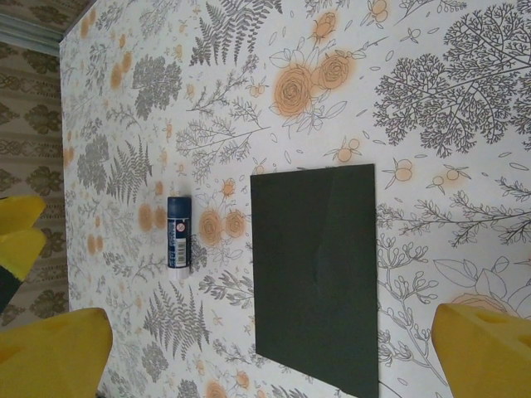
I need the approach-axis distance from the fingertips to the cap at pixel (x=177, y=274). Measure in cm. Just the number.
24.0
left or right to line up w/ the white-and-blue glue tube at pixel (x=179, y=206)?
left
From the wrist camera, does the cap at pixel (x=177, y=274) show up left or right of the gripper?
left
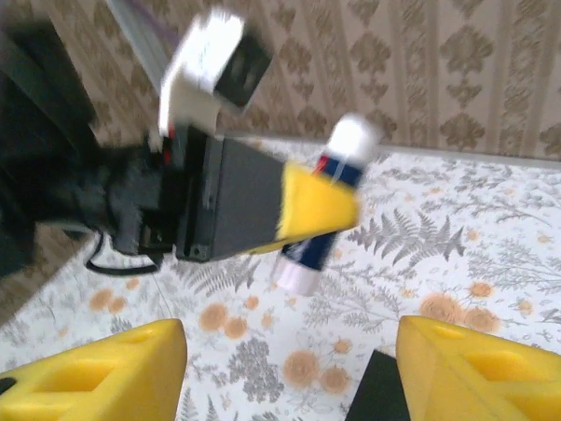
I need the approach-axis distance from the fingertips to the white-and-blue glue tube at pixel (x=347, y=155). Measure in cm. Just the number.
9.9
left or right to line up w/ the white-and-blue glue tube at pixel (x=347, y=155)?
right
